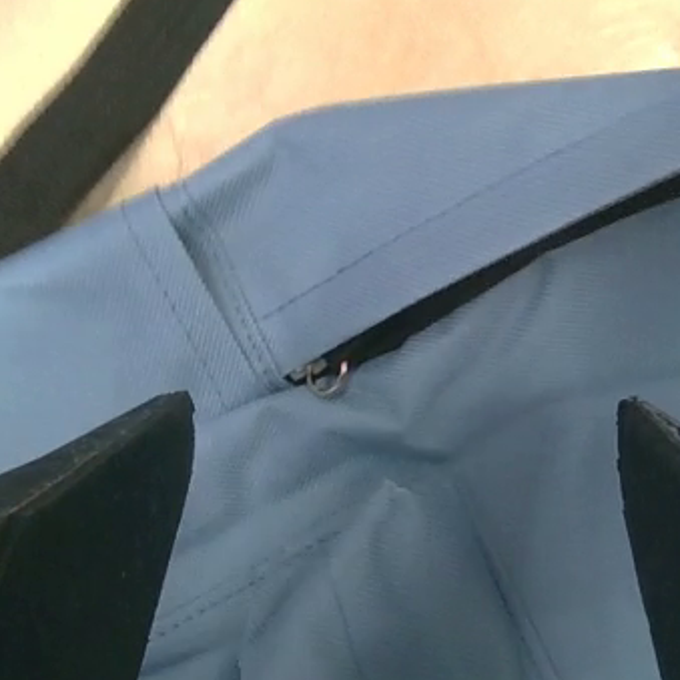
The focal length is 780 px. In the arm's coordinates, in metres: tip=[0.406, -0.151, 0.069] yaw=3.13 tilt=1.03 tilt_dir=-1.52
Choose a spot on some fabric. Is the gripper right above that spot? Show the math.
Fabric: at (404, 590)
Where the gripper would land: (422, 429)
Error right in the image ≈ -0.004 m
Error up in the image ≈ -0.034 m
Image right, in the arm's axes = (cos(yaw), sin(yaw)) = (cos(3.13), sin(3.13)) = (-1.000, 0.012)
Image up, in the arm's axes = (-sin(yaw), cos(yaw)) = (-0.012, -1.000)
Move = error right × image right + error up × image up = -0.004 × (-1.000, 0.012) + (-0.034) × (-0.012, -1.000) = (0.004, 0.034) m
Target = tip + move = (0.406, -0.151) + (0.004, 0.034) = (0.410, -0.117) m
Length of the move = √(0.004² + 0.034²) = 0.034 m
Lined up (within 0.02 m)? 0.034 ≥ 0.02, so no
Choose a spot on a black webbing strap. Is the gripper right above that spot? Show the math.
Black webbing strap: at (115, 95)
Where the gripper would land: (422, 429)
Error right in the image ≈ -0.089 m
Error up in the image ≈ 0.093 m
Image right, in the arm's axes = (cos(yaw), sin(yaw)) = (cos(3.13), sin(3.13)) = (-1.000, 0.012)
Image up, in the arm's axes = (-sin(yaw), cos(yaw)) = (-0.012, -1.000)
Move = error right × image right + error up × image up = -0.089 × (-1.000, 0.012) + 0.093 × (-0.012, -1.000) = (0.088, -0.094) m
Target = tip + move = (0.406, -0.151) + (0.088, -0.094) = (0.494, -0.245) m
Length of the move = √(0.088² + (-0.094)²) = 0.129 m
Lined up (within 0.02 m)? 0.129 ≥ 0.02, so no
